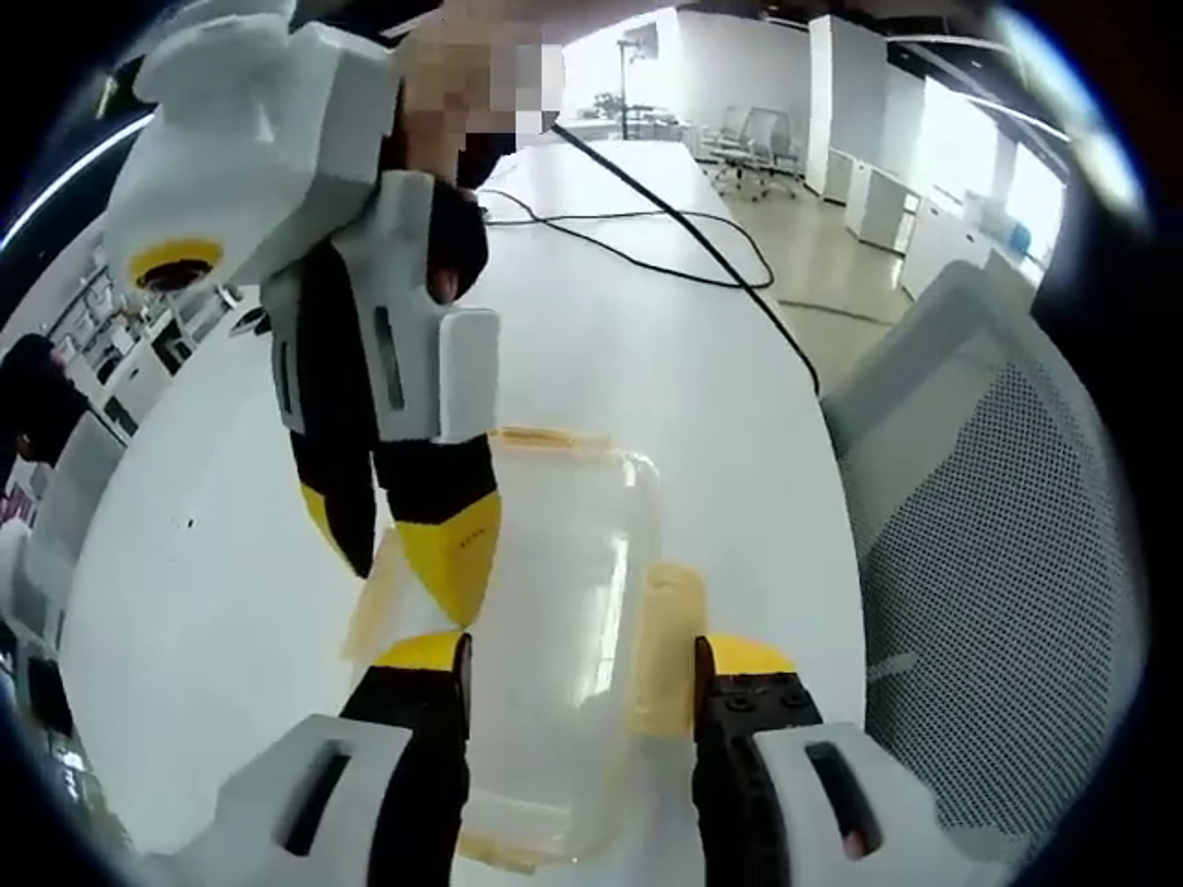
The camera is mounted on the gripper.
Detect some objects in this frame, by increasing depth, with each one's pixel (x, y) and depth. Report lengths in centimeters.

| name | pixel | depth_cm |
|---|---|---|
| clear plastic container | [555, 632] | 18.9 |
| white cabinet | [834, 187] | 283.4 |
| white office chair | [764, 152] | 291.4 |

